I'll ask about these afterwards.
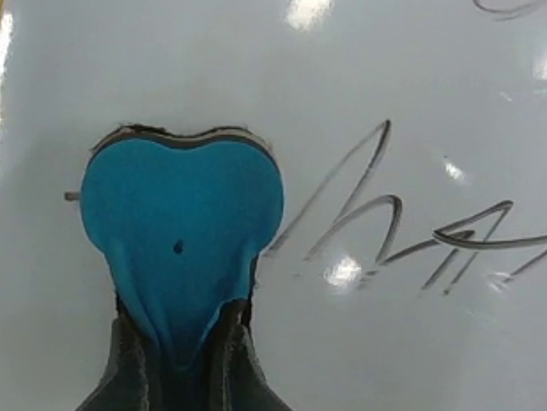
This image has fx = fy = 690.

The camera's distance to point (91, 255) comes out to 15 centimeters.
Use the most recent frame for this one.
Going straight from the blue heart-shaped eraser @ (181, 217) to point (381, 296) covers 5 centimeters.
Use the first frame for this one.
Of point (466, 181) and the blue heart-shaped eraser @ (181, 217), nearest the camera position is the blue heart-shaped eraser @ (181, 217).
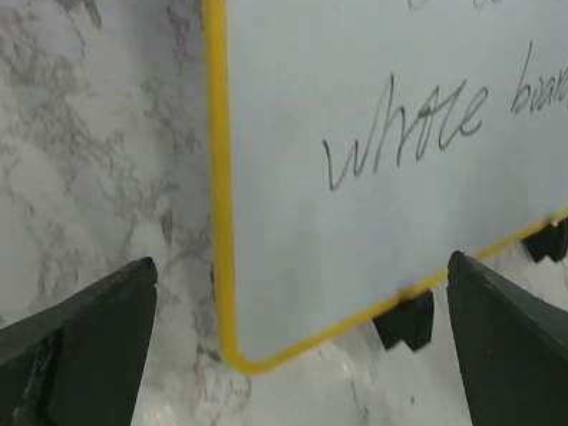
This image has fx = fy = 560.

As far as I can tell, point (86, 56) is 27 centimeters from the camera.
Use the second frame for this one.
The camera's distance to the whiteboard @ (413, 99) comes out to 24 centimeters.
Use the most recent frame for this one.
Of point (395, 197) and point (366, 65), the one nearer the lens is point (366, 65).
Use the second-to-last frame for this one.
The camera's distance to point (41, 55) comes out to 13 centimeters.
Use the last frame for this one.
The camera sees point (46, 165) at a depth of 24 centimeters.
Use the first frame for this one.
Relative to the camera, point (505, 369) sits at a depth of 16 centimeters.
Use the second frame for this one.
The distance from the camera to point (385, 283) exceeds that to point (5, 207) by 4 centimeters.
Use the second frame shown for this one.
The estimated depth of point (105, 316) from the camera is 11 centimeters.
